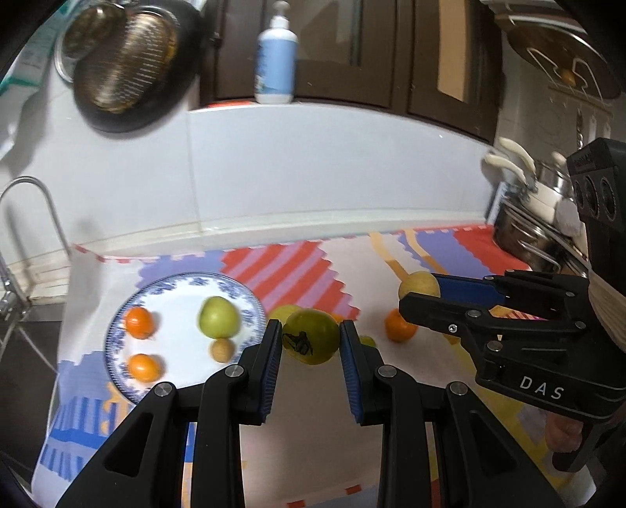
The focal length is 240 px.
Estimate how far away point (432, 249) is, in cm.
45.4
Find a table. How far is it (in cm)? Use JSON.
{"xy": [346, 273], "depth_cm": 37.8}
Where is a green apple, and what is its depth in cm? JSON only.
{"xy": [218, 317], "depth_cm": 23.8}
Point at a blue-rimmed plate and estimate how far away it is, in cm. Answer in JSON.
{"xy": [117, 352], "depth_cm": 20.8}
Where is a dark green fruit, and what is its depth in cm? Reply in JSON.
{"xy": [313, 336], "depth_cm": 11.0}
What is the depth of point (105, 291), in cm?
29.6
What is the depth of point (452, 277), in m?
0.144
